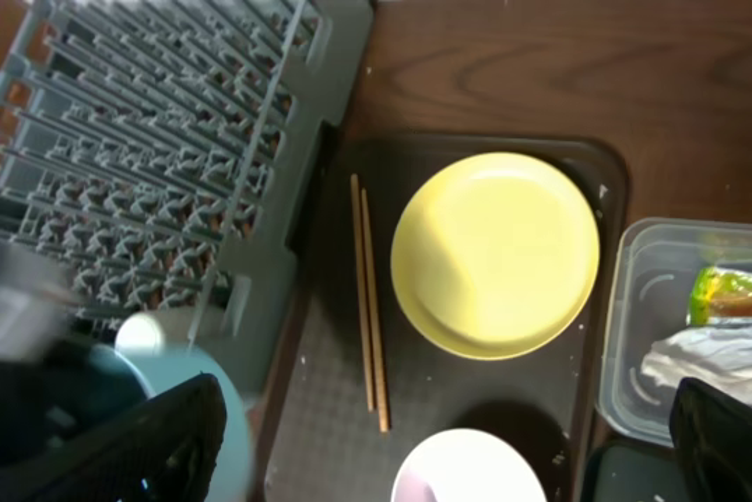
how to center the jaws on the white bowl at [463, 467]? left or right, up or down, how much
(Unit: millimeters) 16 mm right, 240 mm down
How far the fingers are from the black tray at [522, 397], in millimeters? 304 mm
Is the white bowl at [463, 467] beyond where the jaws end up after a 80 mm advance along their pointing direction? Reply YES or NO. YES
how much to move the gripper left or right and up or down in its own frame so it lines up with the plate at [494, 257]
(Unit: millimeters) 46 mm right, 108 mm down
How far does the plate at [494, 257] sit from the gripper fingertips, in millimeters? 324 mm
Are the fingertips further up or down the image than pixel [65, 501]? up
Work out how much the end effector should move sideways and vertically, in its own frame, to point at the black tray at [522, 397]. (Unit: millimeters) 65 mm right, 198 mm down
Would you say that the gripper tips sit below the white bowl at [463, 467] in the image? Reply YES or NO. NO
